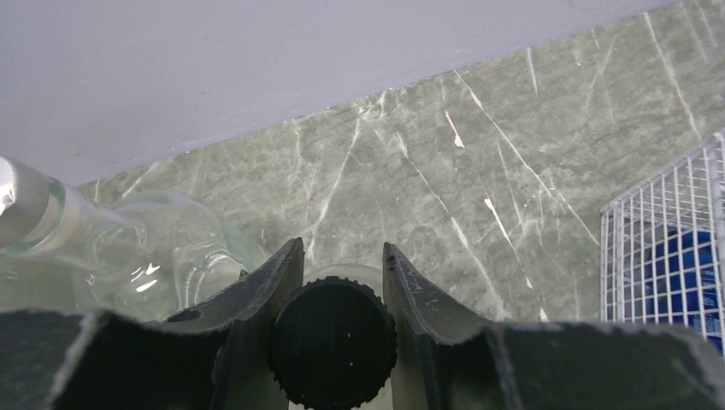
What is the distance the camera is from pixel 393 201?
37.0 cm

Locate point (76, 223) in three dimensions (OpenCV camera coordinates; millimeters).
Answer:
(-119, 7, 152)

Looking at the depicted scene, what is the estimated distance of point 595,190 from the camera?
0.36 m

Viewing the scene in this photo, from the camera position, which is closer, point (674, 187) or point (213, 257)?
point (213, 257)

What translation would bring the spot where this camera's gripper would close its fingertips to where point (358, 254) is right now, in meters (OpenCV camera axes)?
(0.003, 0.027, 0.204)

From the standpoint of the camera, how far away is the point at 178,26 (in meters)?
0.28

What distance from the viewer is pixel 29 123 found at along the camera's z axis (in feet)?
1.04

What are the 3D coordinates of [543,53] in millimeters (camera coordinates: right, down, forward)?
(210, -178, 423)

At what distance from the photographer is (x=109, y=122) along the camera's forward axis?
34.3 cm

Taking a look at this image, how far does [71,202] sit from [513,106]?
0.39 m

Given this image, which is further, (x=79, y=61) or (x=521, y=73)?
(x=521, y=73)

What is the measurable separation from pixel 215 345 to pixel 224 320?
0.056ft

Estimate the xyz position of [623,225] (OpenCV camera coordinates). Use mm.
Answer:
(220, 15, 307)

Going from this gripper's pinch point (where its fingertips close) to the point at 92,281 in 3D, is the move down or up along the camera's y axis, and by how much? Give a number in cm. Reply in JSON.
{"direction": "down", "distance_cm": 2.1}

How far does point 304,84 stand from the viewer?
376 mm

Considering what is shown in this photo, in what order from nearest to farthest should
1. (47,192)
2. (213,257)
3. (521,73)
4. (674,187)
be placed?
(47,192) < (213,257) < (674,187) < (521,73)

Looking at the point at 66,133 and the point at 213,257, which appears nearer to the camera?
the point at 213,257

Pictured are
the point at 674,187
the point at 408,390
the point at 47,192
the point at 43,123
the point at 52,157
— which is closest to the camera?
the point at 408,390

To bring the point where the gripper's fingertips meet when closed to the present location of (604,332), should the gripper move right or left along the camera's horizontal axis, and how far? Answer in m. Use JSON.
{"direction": "right", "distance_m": 0.028}

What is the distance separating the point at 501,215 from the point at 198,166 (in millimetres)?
320

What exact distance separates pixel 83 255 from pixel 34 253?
0.02 meters

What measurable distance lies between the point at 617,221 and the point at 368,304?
1.043 ft

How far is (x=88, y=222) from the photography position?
6.25 inches

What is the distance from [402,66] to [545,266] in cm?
24.6

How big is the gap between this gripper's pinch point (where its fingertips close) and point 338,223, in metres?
0.22

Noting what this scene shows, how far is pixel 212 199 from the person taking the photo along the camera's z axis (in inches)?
15.15

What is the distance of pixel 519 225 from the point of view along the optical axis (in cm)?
35.2
